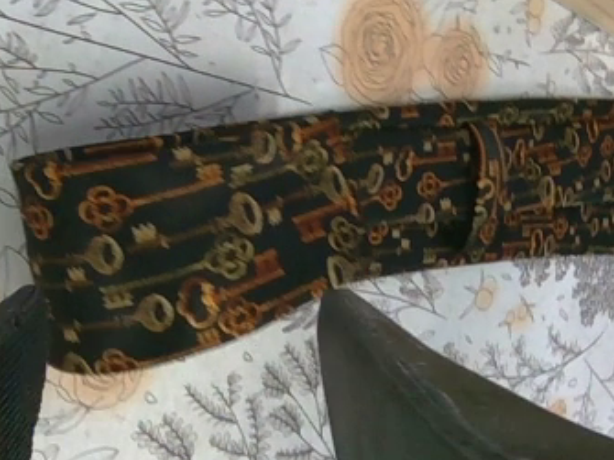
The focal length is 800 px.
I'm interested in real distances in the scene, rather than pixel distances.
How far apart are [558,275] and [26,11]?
0.898ft

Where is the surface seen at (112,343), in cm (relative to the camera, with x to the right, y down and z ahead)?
(-4.7, 2.8, 18.8)

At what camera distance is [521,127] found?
1.057 ft

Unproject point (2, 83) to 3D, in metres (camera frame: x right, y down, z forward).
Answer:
(-0.077, -0.037, 0.192)

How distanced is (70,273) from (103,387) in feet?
0.20

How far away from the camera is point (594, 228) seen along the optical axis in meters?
0.37

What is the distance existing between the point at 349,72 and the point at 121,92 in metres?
0.09

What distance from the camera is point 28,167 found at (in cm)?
17.5

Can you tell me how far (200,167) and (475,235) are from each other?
0.457ft

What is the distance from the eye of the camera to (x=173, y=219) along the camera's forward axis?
19.7 cm

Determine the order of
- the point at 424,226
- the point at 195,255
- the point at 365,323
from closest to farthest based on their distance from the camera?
the point at 365,323, the point at 195,255, the point at 424,226

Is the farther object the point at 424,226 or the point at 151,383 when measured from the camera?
the point at 424,226

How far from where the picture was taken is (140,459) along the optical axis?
0.790 feet

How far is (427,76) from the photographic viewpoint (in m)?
0.30

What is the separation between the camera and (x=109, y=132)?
0.21 m

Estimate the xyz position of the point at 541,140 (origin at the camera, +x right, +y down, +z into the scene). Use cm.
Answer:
(9.2, -3.6, 33.2)

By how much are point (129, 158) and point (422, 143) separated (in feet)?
0.42

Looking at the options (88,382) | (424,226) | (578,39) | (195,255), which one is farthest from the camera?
(578,39)

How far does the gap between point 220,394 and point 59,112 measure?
10.8cm

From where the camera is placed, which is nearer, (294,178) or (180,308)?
(180,308)

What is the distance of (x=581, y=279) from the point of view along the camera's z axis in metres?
0.39

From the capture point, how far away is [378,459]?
0.360ft

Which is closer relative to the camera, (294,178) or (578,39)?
(294,178)
